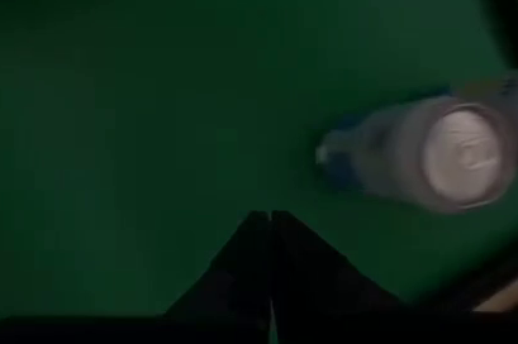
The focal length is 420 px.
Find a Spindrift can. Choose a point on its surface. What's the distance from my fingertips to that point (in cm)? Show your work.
Where the fingertips would meet: pixel (259, 226), depth: about 10.9 cm
Spindrift can: pixel (423, 153), depth: about 21.2 cm
Forward = object depth - fingertip depth = 21.2 - 10.9 = 10.3 cm
Right of the fingertips: about 9.4 cm
Down from the fingertips: about -2.0 cm
Straight-line distance = sqrt(forward^2 + right^2 + down^2) = sqrt(10.3^2 + 9.4^2 + (-2.0)^2) = 14.1 cm
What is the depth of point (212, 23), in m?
0.31
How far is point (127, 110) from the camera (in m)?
0.30
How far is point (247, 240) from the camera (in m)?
0.08
